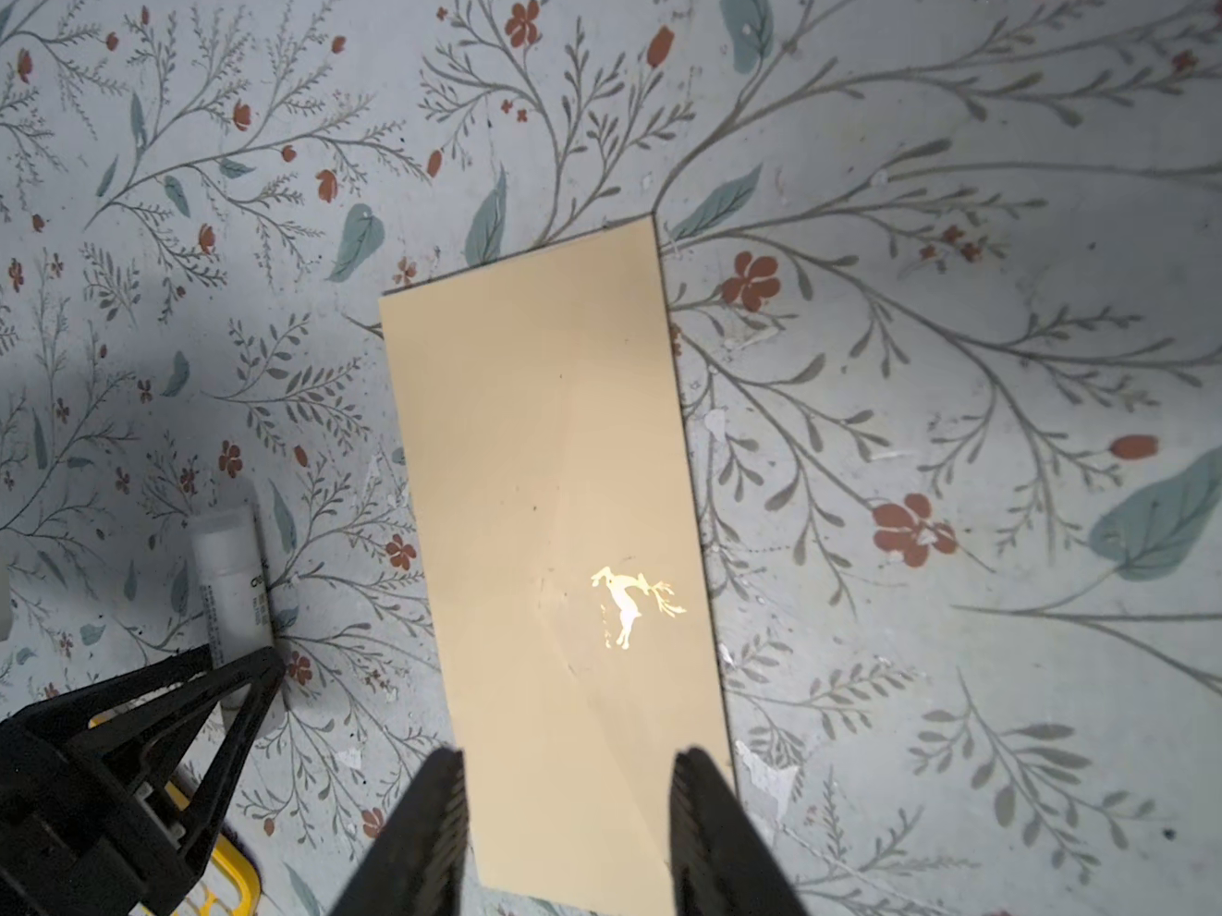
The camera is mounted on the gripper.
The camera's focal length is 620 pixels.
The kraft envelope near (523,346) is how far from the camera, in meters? approx. 0.209 meters
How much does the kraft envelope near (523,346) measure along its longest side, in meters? approx. 0.220 meters
